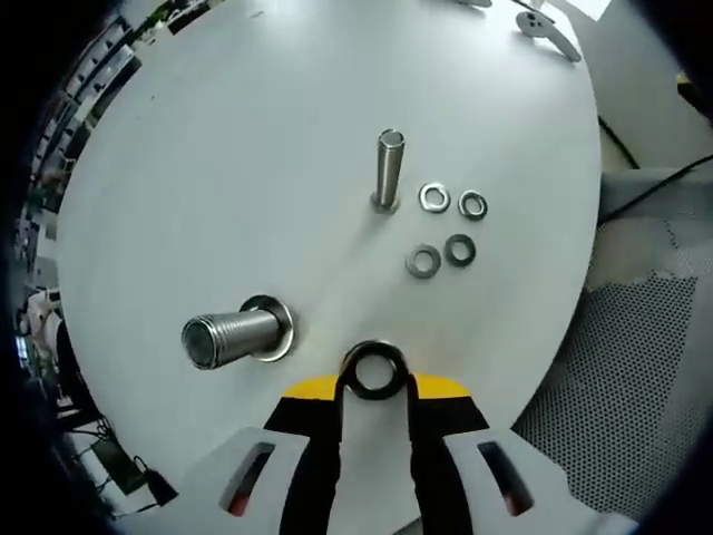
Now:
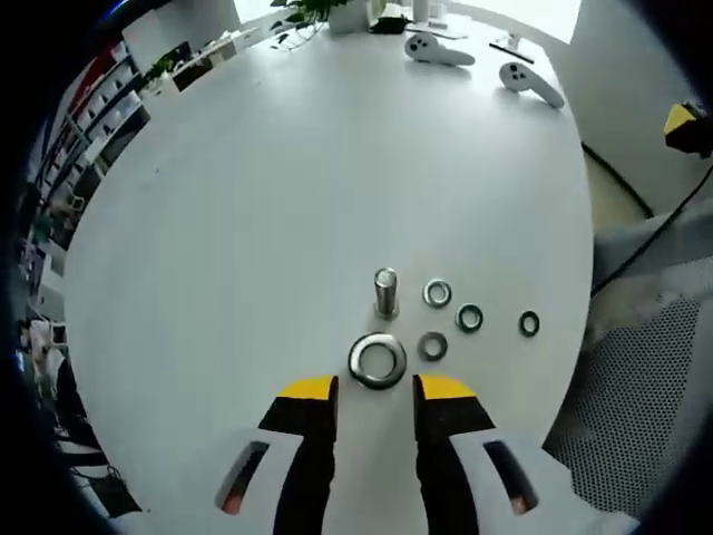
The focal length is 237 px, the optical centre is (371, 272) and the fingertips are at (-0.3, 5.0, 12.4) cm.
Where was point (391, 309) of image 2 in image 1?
[391, 199]
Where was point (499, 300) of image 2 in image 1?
[501, 217]
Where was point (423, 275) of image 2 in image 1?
[421, 179]
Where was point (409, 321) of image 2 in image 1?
[404, 227]
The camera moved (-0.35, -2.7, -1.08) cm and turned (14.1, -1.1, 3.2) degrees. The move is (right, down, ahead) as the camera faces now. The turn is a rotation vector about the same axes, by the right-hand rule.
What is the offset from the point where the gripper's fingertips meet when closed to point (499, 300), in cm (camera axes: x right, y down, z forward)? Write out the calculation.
In image 1: (501, 217)
Lens distortion: too large to triangulate
Depth by eye ~ 15.1 cm
Right of the camera ~ 9.1 cm
Down from the camera ~ 2.0 cm
Offset = (right, down, depth) - fingertips = (9.1, 2.0, 15.1) - (-0.3, 5.0, 12.4) = (9.4, -3.0, 2.7) cm
Between the fingers? no
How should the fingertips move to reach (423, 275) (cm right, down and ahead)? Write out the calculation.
In image 1: (421, 179)
Lens distortion: too large to triangulate
Depth by eye ~ 16.1 cm
Right of the camera = (x - centre x) * depth / focal length = (423 - 371) * 16.1 / 237 = 3.5 cm
Down from the camera = (y - centre y) * depth / focal length = (275 - 272) * 16.1 / 237 = 0.2 cm
Offset = (right, down, depth) - fingertips = (3.5, 0.2, 16.1) - (-0.3, 5.0, 12.4) = (3.8, -4.8, 3.7) cm
Between the fingers? no
